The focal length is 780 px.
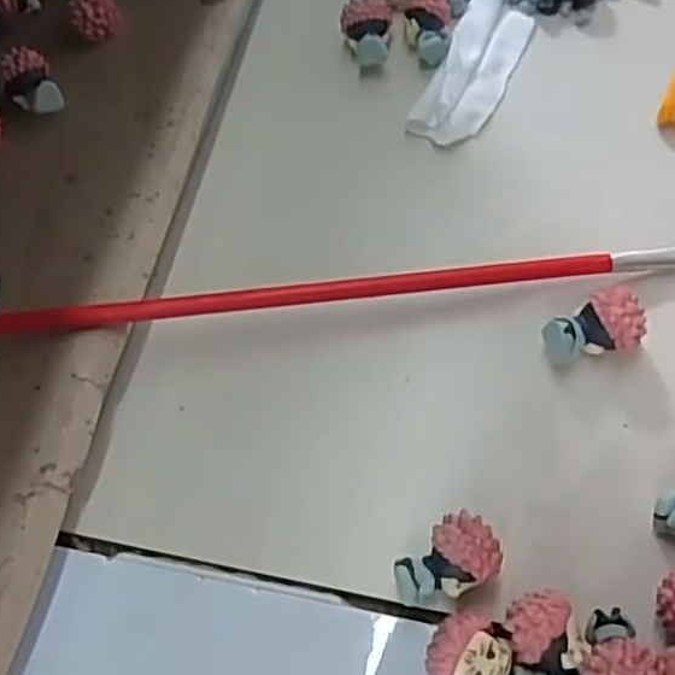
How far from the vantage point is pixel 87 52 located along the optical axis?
1.004 ft

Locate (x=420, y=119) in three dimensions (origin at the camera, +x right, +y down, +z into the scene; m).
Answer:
(0.030, -0.080, 0.286)

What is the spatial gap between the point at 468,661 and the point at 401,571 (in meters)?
0.028

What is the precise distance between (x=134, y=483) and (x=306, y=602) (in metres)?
0.064

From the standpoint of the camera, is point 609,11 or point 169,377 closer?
point 169,377

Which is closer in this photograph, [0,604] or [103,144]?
[0,604]

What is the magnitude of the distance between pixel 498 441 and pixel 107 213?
0.494 feet

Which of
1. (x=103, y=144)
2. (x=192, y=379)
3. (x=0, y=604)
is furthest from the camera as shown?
(x=103, y=144)

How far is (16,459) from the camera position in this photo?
23.0 centimetres

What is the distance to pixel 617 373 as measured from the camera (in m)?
0.238

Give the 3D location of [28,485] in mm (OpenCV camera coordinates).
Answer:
(-88, 42, 225)

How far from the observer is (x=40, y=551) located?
0.221 meters

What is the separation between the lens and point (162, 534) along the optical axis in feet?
0.766

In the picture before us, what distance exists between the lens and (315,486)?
235mm

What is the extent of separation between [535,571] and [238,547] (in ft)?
0.277

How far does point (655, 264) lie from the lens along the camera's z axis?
9.82 inches

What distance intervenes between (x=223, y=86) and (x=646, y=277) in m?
0.170

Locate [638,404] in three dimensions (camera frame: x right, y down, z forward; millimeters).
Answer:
(90, 20, 234)

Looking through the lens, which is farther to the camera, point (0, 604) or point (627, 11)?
point (627, 11)

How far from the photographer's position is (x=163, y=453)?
0.244 meters

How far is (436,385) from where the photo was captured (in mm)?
246

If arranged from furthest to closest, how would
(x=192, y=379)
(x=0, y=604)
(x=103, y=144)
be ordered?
(x=103, y=144), (x=192, y=379), (x=0, y=604)

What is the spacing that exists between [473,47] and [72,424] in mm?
204
